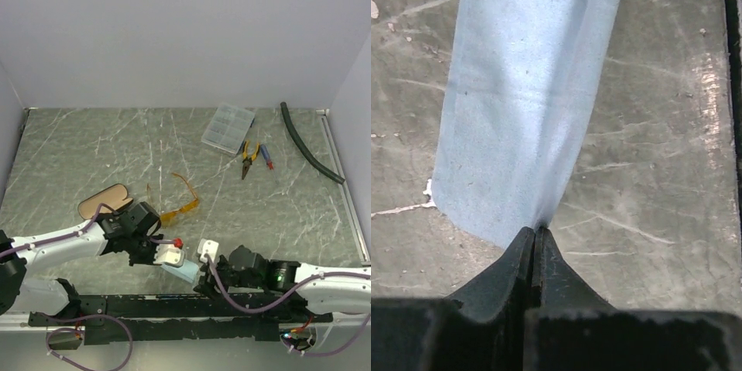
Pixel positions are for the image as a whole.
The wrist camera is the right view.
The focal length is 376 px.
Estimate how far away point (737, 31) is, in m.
0.140
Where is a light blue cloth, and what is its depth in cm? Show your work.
Location: (523, 110)
Edge pixels: (444, 96), (589, 117)
Size in the image = √((589 − 444)² + (117 − 96)²) = 147 px
Real size ≈ 6.1 cm
Distance from the camera = focal length × real size ÷ size in the image = 376 × 6.1 ÷ 147 = 15.6 cm
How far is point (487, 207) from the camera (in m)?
0.168
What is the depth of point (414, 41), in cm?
15.0
